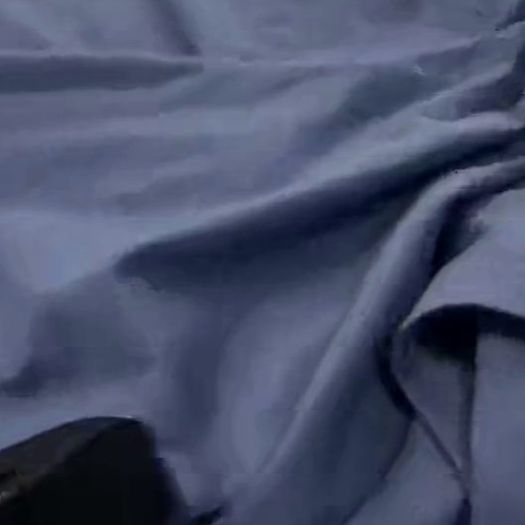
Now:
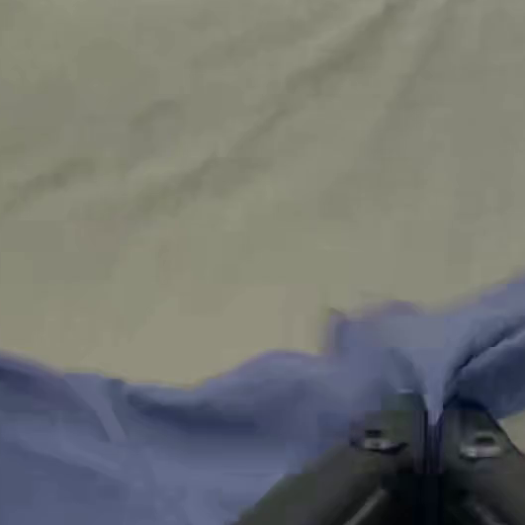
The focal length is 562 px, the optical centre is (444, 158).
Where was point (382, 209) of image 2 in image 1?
out of view
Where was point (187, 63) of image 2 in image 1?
out of view
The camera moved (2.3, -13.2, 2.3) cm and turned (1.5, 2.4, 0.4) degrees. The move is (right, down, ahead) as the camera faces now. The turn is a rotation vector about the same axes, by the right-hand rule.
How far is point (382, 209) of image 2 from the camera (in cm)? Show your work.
In image 1: out of view, so can't triangulate
Depth ≈ 29.2 cm
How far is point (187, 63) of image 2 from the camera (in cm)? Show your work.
In image 1: out of view, so can't triangulate
Depth ≈ 35.7 cm
